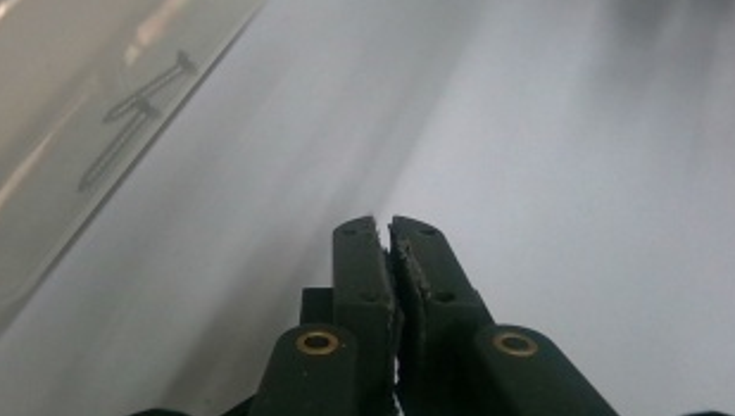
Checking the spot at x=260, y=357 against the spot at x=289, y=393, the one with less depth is the spot at x=289, y=393.
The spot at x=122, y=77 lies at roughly 150 mm from the camera.
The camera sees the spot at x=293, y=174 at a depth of 148 mm.
